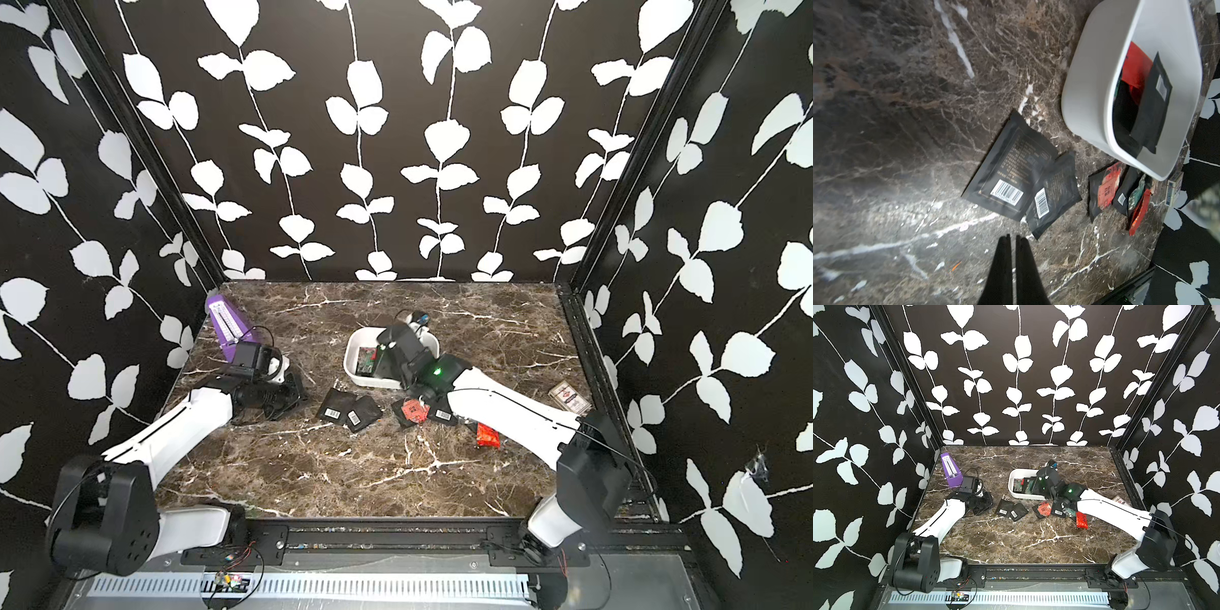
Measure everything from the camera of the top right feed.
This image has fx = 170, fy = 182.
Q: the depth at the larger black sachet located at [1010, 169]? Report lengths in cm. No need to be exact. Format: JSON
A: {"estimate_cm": 17}
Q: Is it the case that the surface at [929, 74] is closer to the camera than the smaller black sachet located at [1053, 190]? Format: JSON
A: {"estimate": true}
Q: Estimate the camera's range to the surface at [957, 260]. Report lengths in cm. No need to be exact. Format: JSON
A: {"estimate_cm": 16}
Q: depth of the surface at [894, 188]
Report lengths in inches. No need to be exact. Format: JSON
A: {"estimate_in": 5}
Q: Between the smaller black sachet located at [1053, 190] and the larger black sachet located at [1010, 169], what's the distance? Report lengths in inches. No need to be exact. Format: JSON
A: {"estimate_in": 3}
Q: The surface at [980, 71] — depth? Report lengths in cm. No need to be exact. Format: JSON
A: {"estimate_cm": 14}
